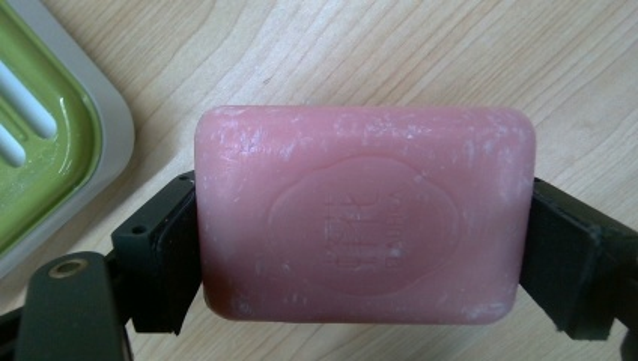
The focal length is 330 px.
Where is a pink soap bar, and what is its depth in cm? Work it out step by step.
Pixel: (364, 200)
Opposite edges: (199, 215), (527, 215)
Size in pixels = 527 − 199 = 328 px
Actual size ≈ 7.0 cm
Distance from the camera = focal length × actual size / size in pixels = 330 × 7.0 / 328 = 7.0 cm
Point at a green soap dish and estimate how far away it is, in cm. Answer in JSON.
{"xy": [65, 115], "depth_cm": 9.4}
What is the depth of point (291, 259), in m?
0.070
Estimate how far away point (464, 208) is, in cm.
6.8
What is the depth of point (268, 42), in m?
0.124
